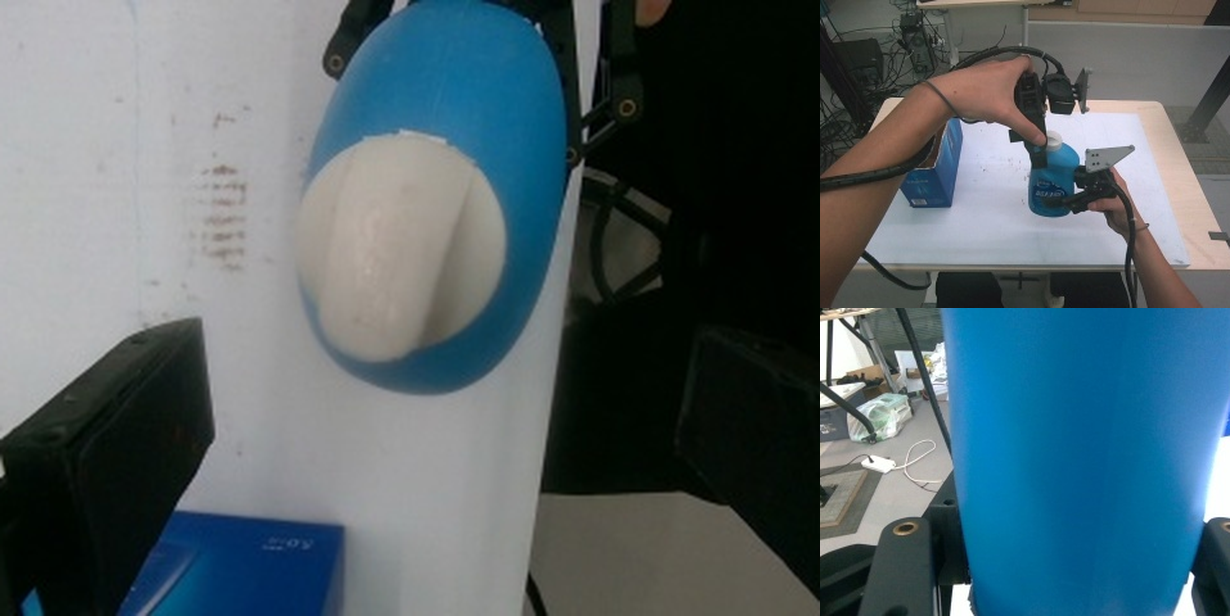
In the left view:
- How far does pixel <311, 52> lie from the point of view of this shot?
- ~369mm
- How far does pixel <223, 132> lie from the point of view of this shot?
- ~374mm
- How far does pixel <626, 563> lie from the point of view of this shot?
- ~1164mm
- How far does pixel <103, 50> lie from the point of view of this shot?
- ~365mm
